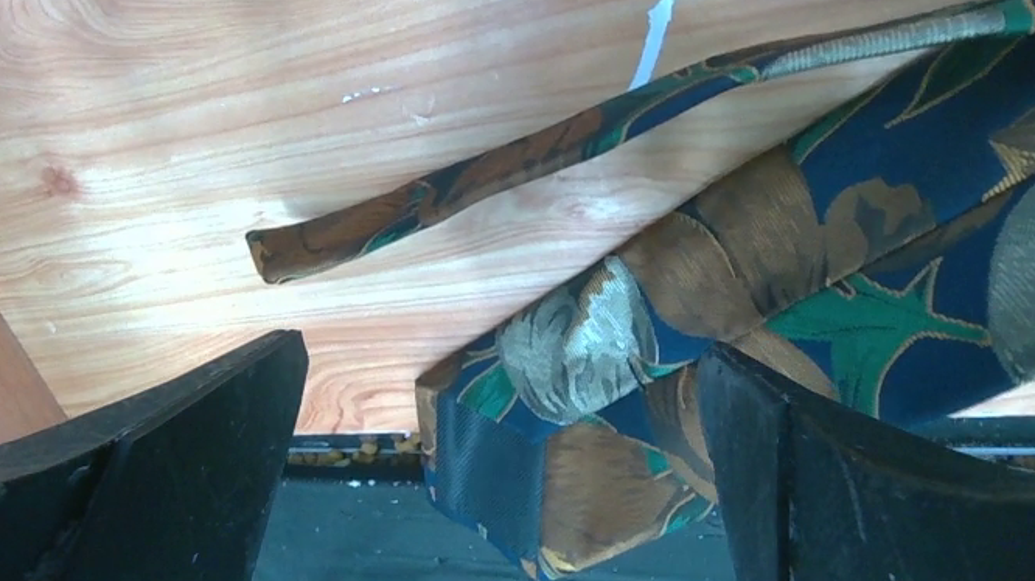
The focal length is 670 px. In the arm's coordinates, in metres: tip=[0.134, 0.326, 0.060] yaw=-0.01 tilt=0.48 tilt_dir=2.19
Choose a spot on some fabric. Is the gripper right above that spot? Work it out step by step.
Fabric: at (948, 236)
Where the gripper would land: (553, 254)
Gap right in the picture ~ 0.088 m
Gap up in the picture ~ 0.028 m
Picture right, in the arm's axes = (cos(yaw), sin(yaw)) = (cos(-0.01), sin(-0.01)) = (1.000, -0.010)
Picture up, in the arm's axes = (-sin(yaw), cos(yaw)) = (0.010, 1.000)
Move = gap right * picture right + gap up * picture up = 0.088 * (1.000, -0.010) + 0.028 * (0.010, 1.000) = (0.088, 0.027) m
Goal = tip + move = (0.134, 0.326) + (0.088, 0.027) = (0.222, 0.353) m
Distance to move = sqrt(0.088**2 + 0.027**2) = 0.092 m
Lined up (within 0.02 m)? 0.092 >= 0.02, so no
